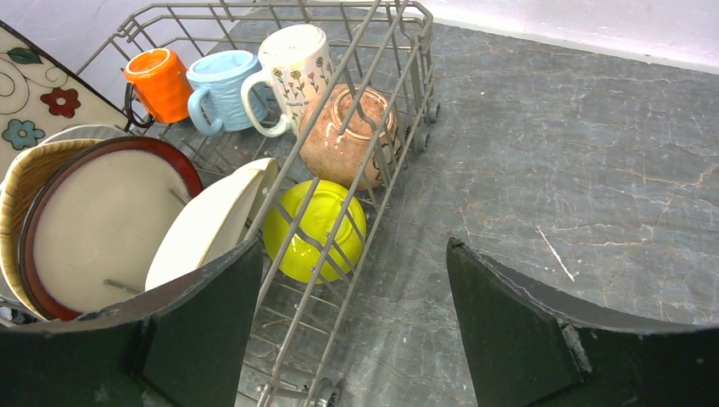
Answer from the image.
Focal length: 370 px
Question: Would you say the lime-green bowl at 300,259 or the smooth light-blue mug at 218,72 is farther from the gripper's fingertips?
Answer: the smooth light-blue mug

Question: left or right: which way does the speckled tan glazed bowl at 333,153 go to reach the smooth light-blue mug at 218,72?
Answer: left

Question: right or left: gripper position relative to the white patterned mug at 295,59 in the photo?
Answer: right

Question: Toward the speckled tan glazed bowl at 333,153, does the lime-green bowl at 300,259 need to move up or down in the image?
Answer: up

Question: The lime-green bowl at 300,259 is the goal: which vertical direction on screen gets the white patterned mug at 295,59 there?
Answer: down

